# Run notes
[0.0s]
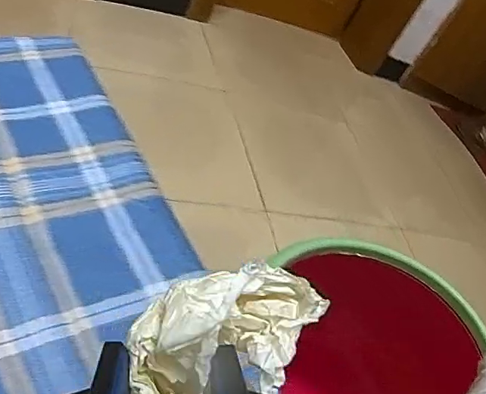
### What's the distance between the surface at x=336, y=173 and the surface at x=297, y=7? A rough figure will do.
1.1 metres.

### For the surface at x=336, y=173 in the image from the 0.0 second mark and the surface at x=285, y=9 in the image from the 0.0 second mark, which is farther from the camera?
The surface at x=285, y=9 in the image from the 0.0 second mark.

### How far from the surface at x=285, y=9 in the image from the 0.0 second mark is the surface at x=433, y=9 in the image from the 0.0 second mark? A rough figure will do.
0.7 metres.

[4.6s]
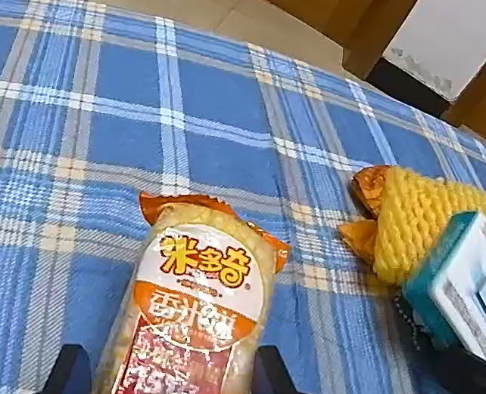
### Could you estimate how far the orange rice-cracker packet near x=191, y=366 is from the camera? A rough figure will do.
0.1 metres.

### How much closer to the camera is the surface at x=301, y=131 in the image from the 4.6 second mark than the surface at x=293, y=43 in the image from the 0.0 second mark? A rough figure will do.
1.7 metres.

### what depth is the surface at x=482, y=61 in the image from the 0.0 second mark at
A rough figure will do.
2.2 metres.

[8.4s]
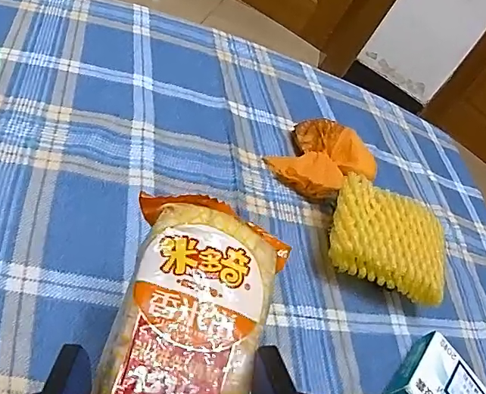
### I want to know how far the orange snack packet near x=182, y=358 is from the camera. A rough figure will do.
0.1 metres.

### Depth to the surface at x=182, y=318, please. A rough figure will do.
0.1 metres.

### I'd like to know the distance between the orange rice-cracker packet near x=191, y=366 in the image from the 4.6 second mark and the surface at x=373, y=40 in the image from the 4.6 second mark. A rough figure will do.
1.8 metres.

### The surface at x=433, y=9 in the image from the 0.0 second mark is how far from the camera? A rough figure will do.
2.0 metres.

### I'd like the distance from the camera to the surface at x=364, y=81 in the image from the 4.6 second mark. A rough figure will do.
1.8 metres.

